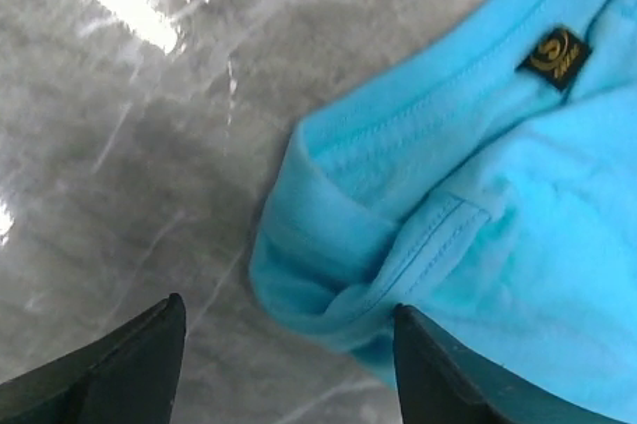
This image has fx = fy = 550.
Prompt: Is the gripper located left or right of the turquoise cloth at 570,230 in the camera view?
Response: Left.

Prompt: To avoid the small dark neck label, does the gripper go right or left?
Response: Left.

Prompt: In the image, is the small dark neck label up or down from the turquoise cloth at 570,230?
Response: Up.

